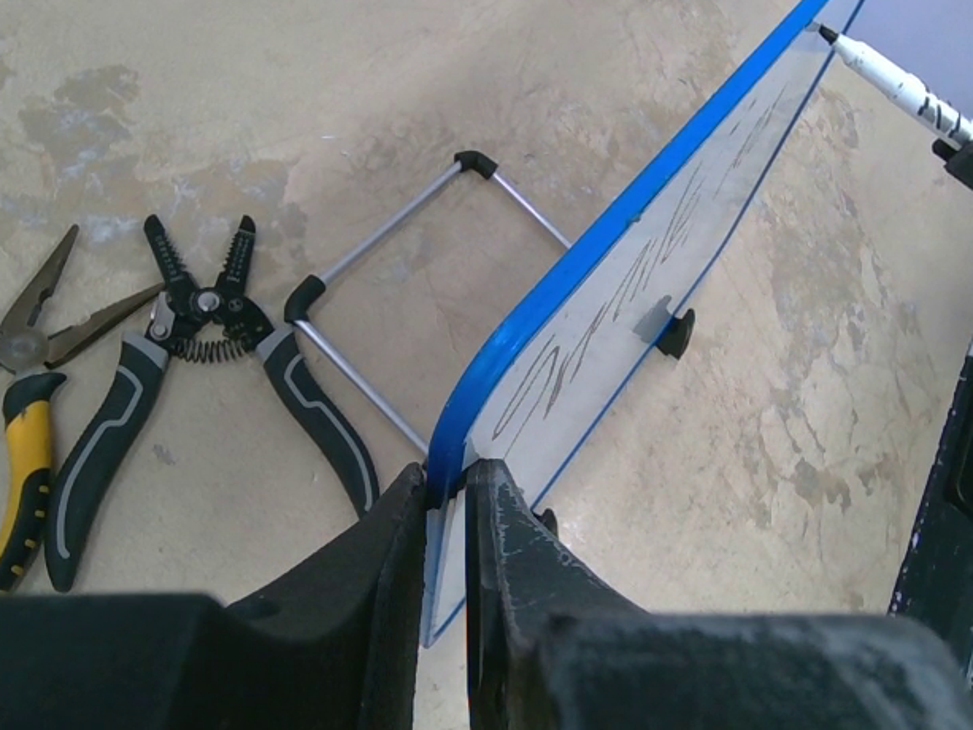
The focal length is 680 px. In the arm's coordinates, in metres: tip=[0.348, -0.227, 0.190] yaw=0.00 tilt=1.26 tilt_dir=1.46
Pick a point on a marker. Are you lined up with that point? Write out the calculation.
Marker: pixel (888, 76)
Spot straight below the gripper: (337, 557)
Gap right in the picture ≈ 0.142 m
Gap up in the picture ≈ 0.143 m
Picture right, in the arm's axes = (cos(yaw), sin(yaw)) = (cos(0.00), sin(0.00)) = (1.000, 0.000)
Picture up, in the arm's axes = (-sin(yaw), cos(yaw)) = (0.000, 1.000)
Move = gap right · picture right + gap up · picture up = 0.142 · (1.000, 0.000) + 0.143 · (0.000, 1.000) = (0.142, 0.143) m
Goal = tip + move = (0.348, -0.227) + (0.142, 0.143) = (0.490, -0.084) m
Distance to move = √(0.142² + 0.143²) = 0.202 m
Lined up (within 0.02 m)? 0.202 ≥ 0.02, so no
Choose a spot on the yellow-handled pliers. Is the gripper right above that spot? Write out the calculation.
Yellow-handled pliers: pixel (15, 346)
Spot straight below the gripper: (337, 557)
Gap right in the picture ≈ -0.137 m
Gap up in the picture ≈ 0.074 m
Picture right, in the arm's axes = (cos(yaw), sin(yaw)) = (cos(0.00), sin(0.00)) = (1.000, 0.000)
Picture up, in the arm's axes = (-sin(yaw), cos(yaw)) = (0.000, 1.000)
Move = gap right · picture right + gap up · picture up = -0.137 · (1.000, 0.000) + 0.074 · (0.000, 1.000) = (-0.137, 0.074) m
Goal = tip + move = (0.348, -0.227) + (-0.137, 0.074) = (0.211, -0.153) m
Distance to move = √((-0.137)² + 0.074²) = 0.156 m
Lined up (within 0.02 m)? 0.156 ≥ 0.02, so no
